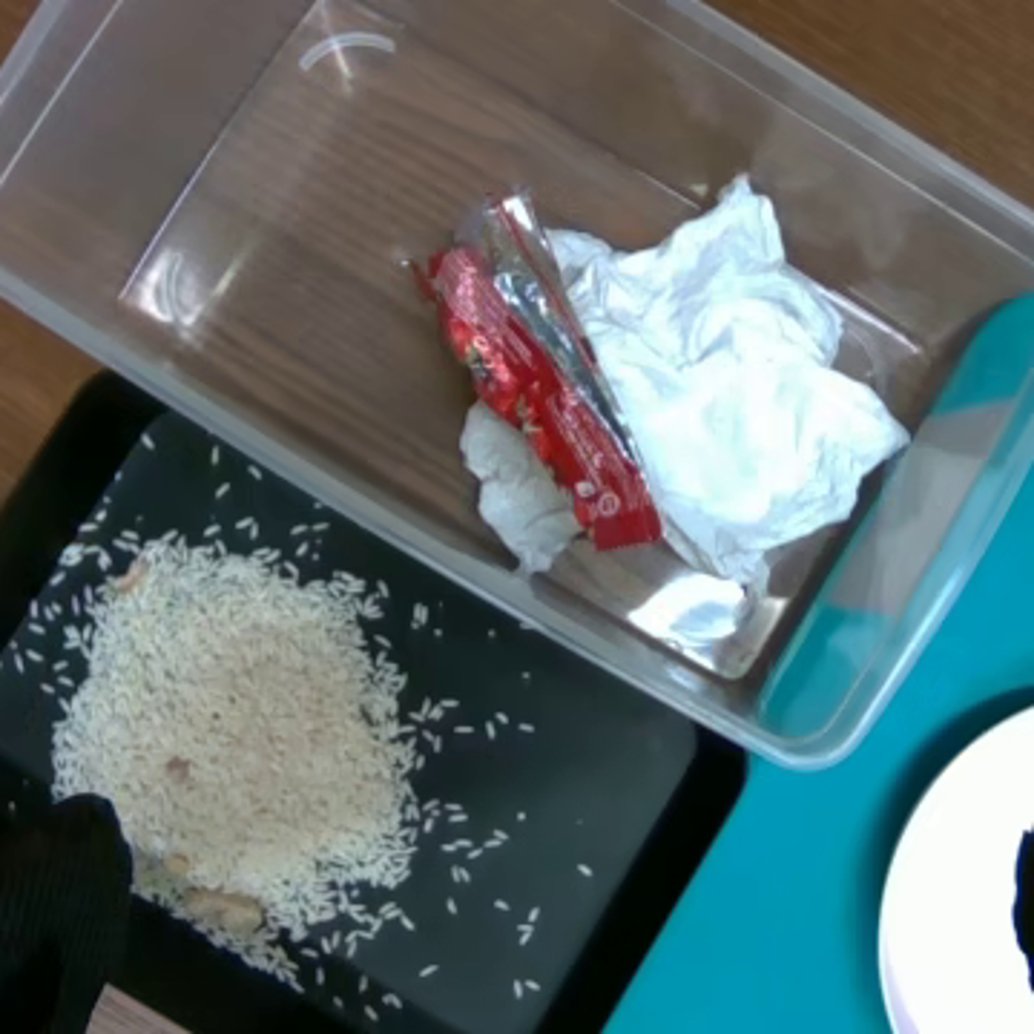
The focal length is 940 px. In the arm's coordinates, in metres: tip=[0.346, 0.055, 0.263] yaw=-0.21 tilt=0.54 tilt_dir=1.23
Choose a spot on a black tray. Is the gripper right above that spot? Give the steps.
Black tray: pixel (621, 779)
Spot straight below the gripper: (523, 660)
Offset right in the picture ≈ 0.038 m
Offset up in the picture ≈ -0.046 m
Picture right, in the arm's axes = (cos(yaw), sin(yaw)) = (cos(-0.21), sin(-0.21)) = (0.978, -0.208)
Picture up, in the arm's axes = (-sin(yaw), cos(yaw)) = (0.208, 0.978)
Move = offset right × picture right + offset up × picture up = 0.038 × (0.978, -0.208) + (-0.046) × (0.208, 0.978) = (0.028, -0.053) m
New position = tip + move = (0.346, 0.055) + (0.028, -0.053) = (0.374, 0.002) m
Length of the move = √(0.028² + (-0.053)²) = 0.060 m
Lined up (within 0.02 m)? 0.060 ≥ 0.02, so no
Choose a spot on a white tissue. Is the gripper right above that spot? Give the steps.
White tissue: pixel (762, 432)
Spot straight below the gripper: (523, 660)
Offset right in the picture ≈ 0.087 m
Offset up in the picture ≈ 0.086 m
Picture right, in the arm's axes = (cos(yaw), sin(yaw)) = (cos(-0.21), sin(-0.21)) = (0.978, -0.208)
Picture up, in the arm's axes = (-sin(yaw), cos(yaw)) = (0.208, 0.978)
Move = offset right × picture right + offset up × picture up = 0.087 × (0.978, -0.208) + 0.086 × (0.208, 0.978) = (0.103, 0.066) m
New position = tip + move = (0.346, 0.055) + (0.103, 0.066) = (0.449, 0.121) m
Length of the move = √(0.103² + 0.066²) = 0.122 m
Lined up (within 0.02 m)? 0.122 ≥ 0.02, so no
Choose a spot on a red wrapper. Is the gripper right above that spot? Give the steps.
Red wrapper: pixel (489, 277)
Spot straight below the gripper: (523, 660)
Offset right in the picture ≈ -0.014 m
Offset up in the picture ≈ 0.135 m
Picture right, in the arm's axes = (cos(yaw), sin(yaw)) = (cos(-0.21), sin(-0.21)) = (0.978, -0.208)
Picture up, in the arm's axes = (-sin(yaw), cos(yaw)) = (0.208, 0.978)
Move = offset right × picture right + offset up × picture up = -0.014 × (0.978, -0.208) + 0.135 × (0.208, 0.978) = (0.014, 0.135) m
New position = tip + move = (0.346, 0.055) + (0.014, 0.135) = (0.360, 0.190) m
Length of the move = √(0.014² + 0.135²) = 0.136 m
Lined up (within 0.02 m)? 0.136 ≥ 0.02, so no
